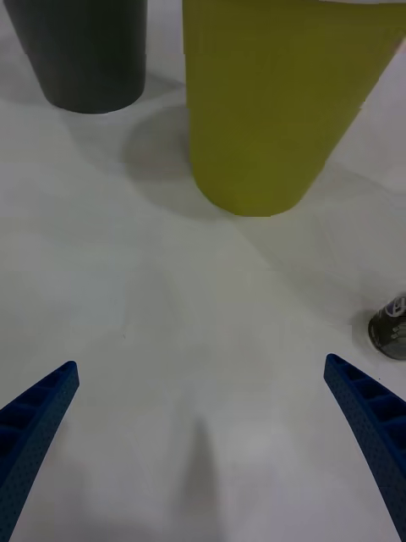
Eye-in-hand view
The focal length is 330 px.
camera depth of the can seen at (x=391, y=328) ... 29.3 centimeters
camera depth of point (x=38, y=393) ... 11.8 centimeters
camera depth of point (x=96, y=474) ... 24.8 centimeters
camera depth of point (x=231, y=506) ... 24.5 centimeters
